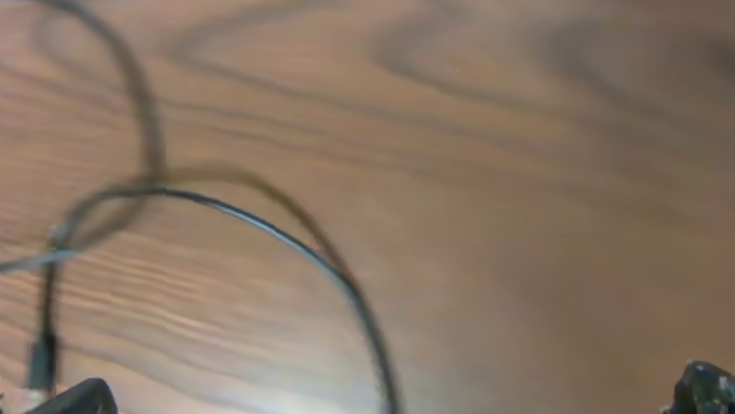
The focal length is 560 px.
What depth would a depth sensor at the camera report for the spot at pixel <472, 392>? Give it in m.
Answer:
0.276 metres
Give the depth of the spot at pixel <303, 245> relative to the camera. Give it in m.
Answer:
0.309 metres
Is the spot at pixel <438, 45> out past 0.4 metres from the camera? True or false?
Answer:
False
